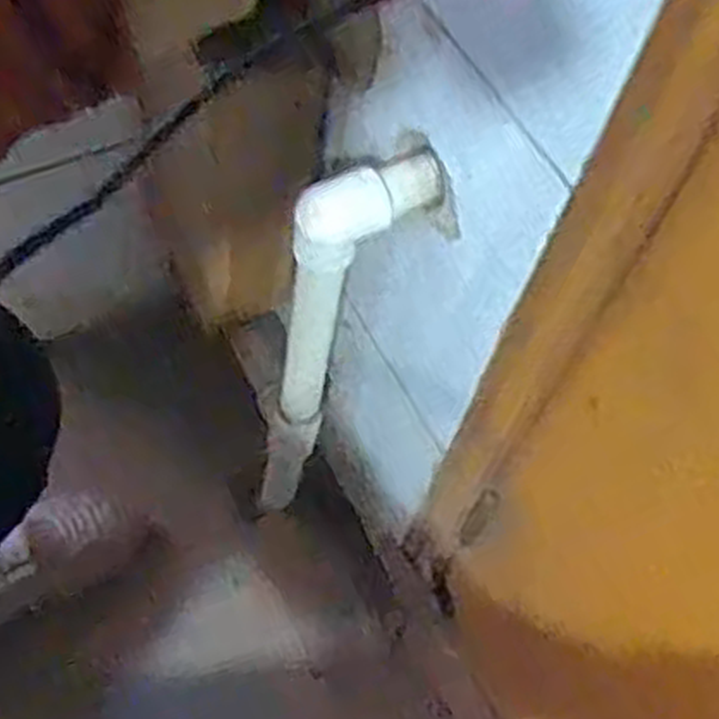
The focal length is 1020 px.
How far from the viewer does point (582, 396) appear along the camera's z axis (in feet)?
1.900

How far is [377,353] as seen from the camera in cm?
87.4

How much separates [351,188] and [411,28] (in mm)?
102

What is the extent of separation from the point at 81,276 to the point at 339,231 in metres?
0.318

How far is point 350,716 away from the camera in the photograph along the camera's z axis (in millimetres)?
946

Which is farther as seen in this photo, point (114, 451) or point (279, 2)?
point (114, 451)

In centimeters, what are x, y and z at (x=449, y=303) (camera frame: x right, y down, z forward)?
(7.2, -4.5, 83.2)

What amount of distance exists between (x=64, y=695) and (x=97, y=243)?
41.9cm

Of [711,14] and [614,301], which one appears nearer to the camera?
[711,14]

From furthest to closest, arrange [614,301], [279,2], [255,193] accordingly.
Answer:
[255,193]
[279,2]
[614,301]

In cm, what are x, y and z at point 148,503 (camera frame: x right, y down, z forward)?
(-20.6, 14.0, 98.0)

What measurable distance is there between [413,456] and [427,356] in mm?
111

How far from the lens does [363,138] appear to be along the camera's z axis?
2.306 ft

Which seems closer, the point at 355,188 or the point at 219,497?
the point at 355,188

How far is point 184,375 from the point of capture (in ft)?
3.114

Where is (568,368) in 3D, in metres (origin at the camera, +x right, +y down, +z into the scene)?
(0.115, 0.005, 0.582)

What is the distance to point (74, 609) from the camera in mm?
944

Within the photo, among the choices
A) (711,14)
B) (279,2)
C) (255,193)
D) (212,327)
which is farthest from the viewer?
(212,327)

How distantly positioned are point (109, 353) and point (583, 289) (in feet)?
1.682

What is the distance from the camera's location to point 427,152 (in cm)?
64.5

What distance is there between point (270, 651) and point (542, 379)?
0.477 meters

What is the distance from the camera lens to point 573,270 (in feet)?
1.788

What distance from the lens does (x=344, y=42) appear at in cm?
68.1
